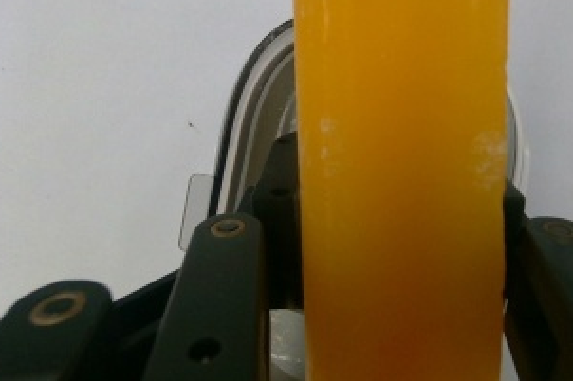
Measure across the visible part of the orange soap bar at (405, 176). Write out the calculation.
Actual size ~ 3.7 cm
Endpoints: (300, 176), (503, 176)
Size in the image = 503 - 300 = 203 px
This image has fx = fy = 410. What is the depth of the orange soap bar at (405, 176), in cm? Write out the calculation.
Depth = focal length * actual size / size in the image = 410 * 3.7 / 203 = 7.5 cm
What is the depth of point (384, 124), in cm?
7.0
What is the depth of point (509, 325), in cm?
8.1
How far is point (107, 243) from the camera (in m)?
0.176
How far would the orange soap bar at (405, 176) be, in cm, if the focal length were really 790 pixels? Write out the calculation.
Depth = focal length * actual size / size in the image = 790 * 3.7 / 203 = 14.4 cm
